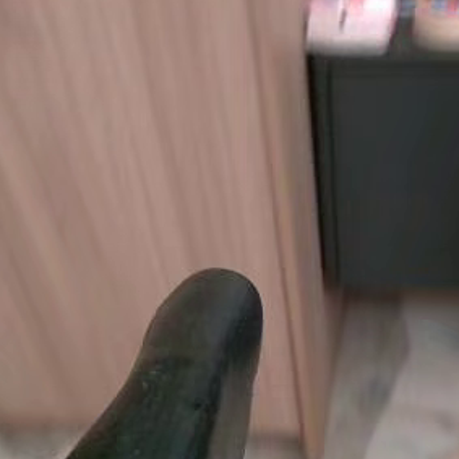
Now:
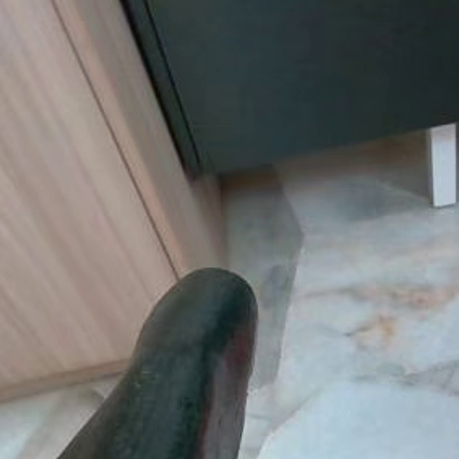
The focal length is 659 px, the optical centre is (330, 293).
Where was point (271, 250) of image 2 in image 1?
[378, 359]
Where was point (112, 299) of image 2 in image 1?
hidden
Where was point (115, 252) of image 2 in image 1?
hidden
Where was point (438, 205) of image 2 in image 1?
out of view
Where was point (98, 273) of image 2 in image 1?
hidden
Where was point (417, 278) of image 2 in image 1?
out of view
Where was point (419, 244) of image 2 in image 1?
out of view
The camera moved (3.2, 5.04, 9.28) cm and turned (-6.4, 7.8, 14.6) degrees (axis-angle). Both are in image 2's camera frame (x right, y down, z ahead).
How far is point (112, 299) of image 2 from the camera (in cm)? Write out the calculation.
Same point in image 1: hidden, so can't triangulate
Depth ≈ 75.0 cm
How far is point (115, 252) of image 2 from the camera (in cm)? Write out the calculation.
Same point in image 1: hidden, so can't triangulate
Depth ≈ 70.3 cm
